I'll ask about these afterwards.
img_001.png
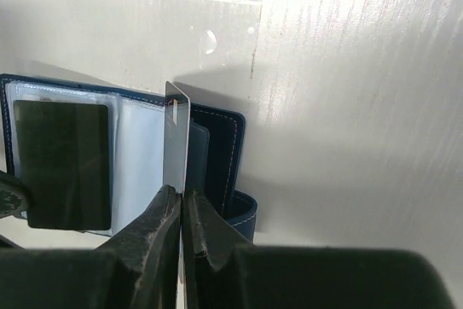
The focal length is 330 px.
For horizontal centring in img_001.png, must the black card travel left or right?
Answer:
right
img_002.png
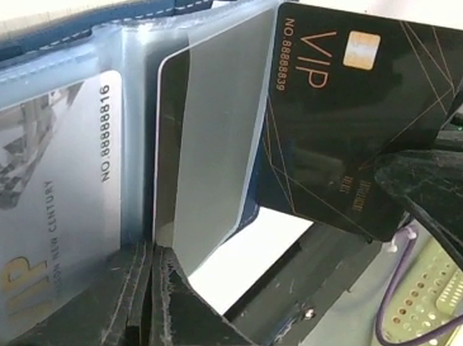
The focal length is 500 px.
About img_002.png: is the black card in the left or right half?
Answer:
right
